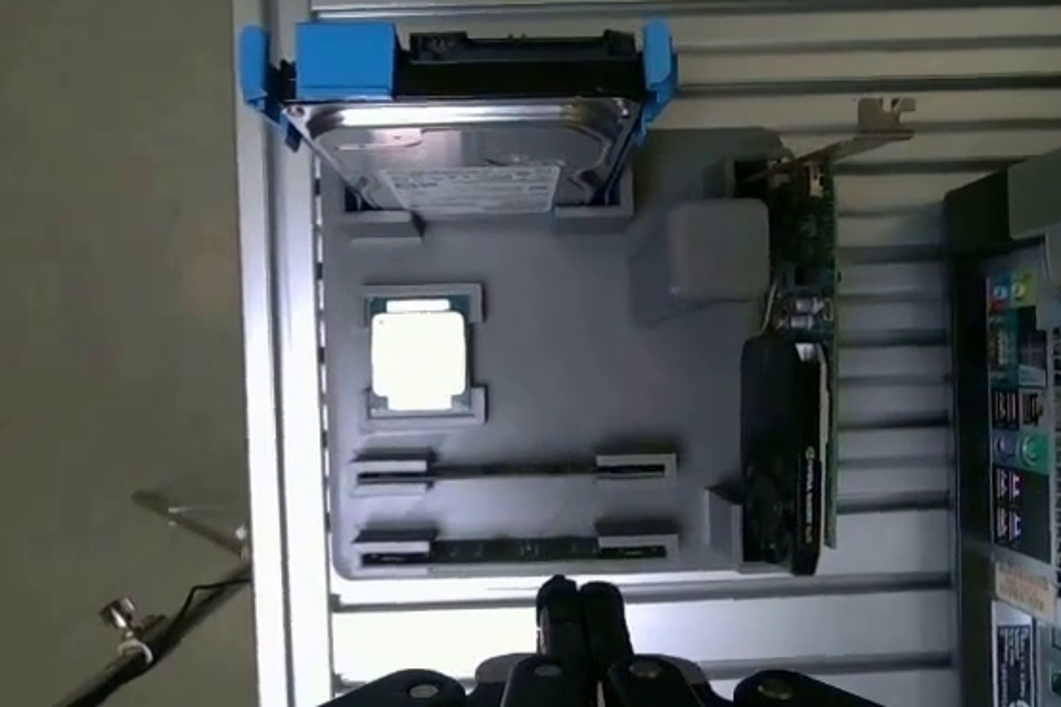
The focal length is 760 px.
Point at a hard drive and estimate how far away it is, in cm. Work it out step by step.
Pixel: (445, 127)
Edges: (270, 118), (651, 120)
Apparent size = sqrt((651 - 270)**2 + (120 - 118)**2) = 381 px
Physical size ~ 11.2 cm
Distance = focal length * physical size / apparent size = 760 * 11.2 / 381 = 22.3 cm
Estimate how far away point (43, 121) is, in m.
1.23
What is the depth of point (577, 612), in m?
0.14
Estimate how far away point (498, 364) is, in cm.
35.0
